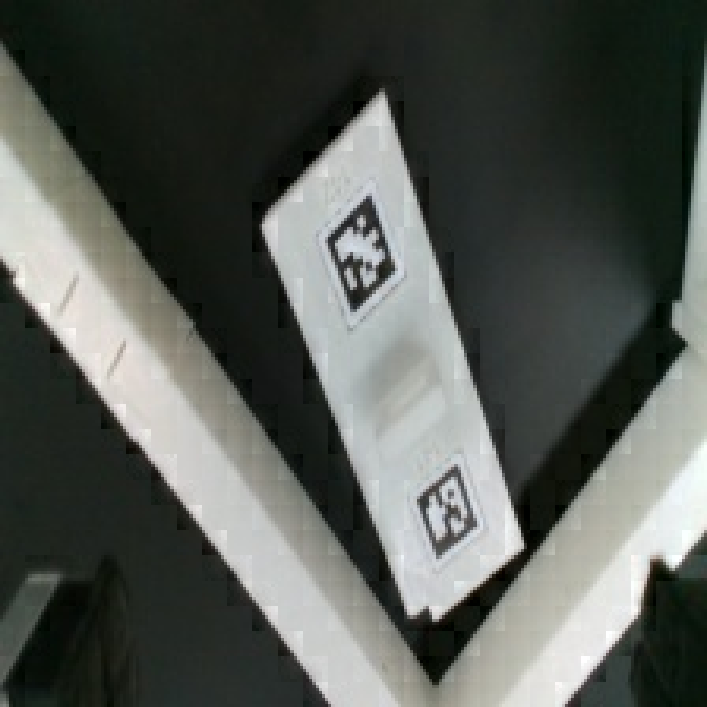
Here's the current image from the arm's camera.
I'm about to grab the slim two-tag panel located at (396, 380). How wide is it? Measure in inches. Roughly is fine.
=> 2 inches
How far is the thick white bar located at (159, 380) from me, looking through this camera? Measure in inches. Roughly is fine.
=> 7 inches
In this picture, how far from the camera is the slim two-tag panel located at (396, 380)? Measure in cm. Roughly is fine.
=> 20 centimetres
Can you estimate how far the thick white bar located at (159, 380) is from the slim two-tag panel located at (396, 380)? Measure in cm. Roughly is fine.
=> 9 centimetres
